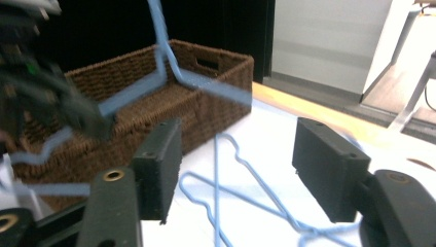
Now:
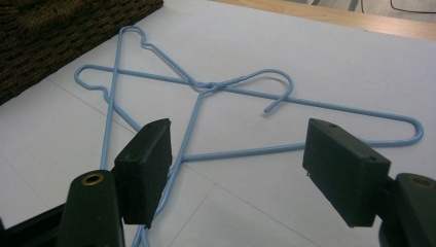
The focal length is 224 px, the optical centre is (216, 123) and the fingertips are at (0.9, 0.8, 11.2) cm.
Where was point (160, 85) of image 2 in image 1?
[259, 214]
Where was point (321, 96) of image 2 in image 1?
out of view
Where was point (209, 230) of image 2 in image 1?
out of view
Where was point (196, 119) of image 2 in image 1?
out of view
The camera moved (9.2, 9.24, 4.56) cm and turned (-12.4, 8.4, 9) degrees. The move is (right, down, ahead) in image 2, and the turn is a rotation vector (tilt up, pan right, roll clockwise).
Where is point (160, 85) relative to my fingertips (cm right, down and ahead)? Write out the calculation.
Match in image 1: (259, 214)
Lens distortion: small
With the camera's turn undone = (259, 214) rotated by (12.4, -8.4, -9) degrees = (233, 156)
Shift in x = 233 - 160 = 73 px
Pixels from centre = 233 - 216 = 17 px
Depth = (focal length * move right - pixels from centre * move ahead) / shift = (224 * 9.2 - 17 * 4.56) / 73 = (2060.8 - 77.52) / 73 = 1983.28 / 73 = 27.2 cm
Right of the camera = (x - centre x) * depth / focal length = (160 - 216) * 27.2 / 224 = -6.8 cm
Down from the camera = (y - centre y) * depth / focal length = (85 - 123) * 27.2 / 224 = -4.6 cm
Offset = (right, down, depth) - fingertips = (-6.8, -4.6, 27.2) - (0.9, 0.8, 11.2) = (-7.7, -5.4, 16.0) cm
Would the fingertips close on that exact spot? no
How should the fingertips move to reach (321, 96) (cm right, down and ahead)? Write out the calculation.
Match in image 1: out of view, so can't triangulate
Depth ≈ 23.4 cm
Right of the camera = (x - centre x) * depth / focal length = (321 - 216) * 23.4 / 224 = 11.0 cm
Down from the camera = (y - centre y) * depth / focal length = (96 - 123) * 23.4 / 224 = -2.8 cm
Offset = (right, down, depth) - fingertips = (11.0, -2.8, 23.4) - (0.9, 0.8, 11.2) = (10.1, -3.6, 12.2) cm
Would the fingertips close on that exact spot? no
